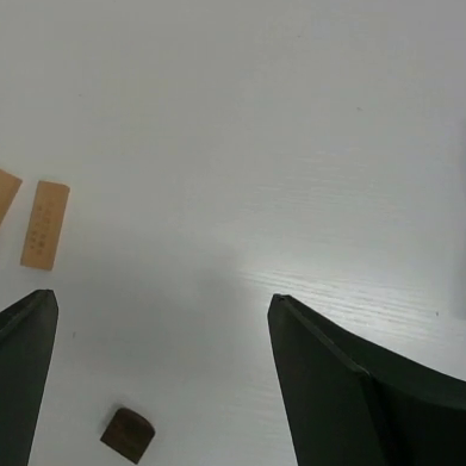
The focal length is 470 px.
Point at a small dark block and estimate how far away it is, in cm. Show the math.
Location: (128, 434)
Opposite edges: (109, 422), (147, 445)
Size in the image = √((147 - 109)² + (445 - 422)²) = 44 px
Physical size ≈ 3.4 cm
Distance = focal length × physical size / size in the image = 470 × 3.4 / 44 = 36.3 cm
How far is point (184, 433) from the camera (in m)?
0.380
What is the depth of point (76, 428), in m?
0.390
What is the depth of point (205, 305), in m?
0.389
